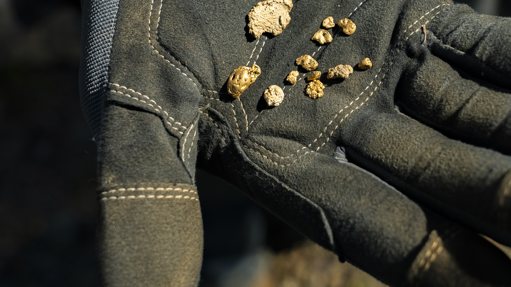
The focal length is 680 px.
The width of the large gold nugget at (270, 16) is 0.6 inches.
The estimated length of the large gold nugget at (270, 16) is 0.8 inches.
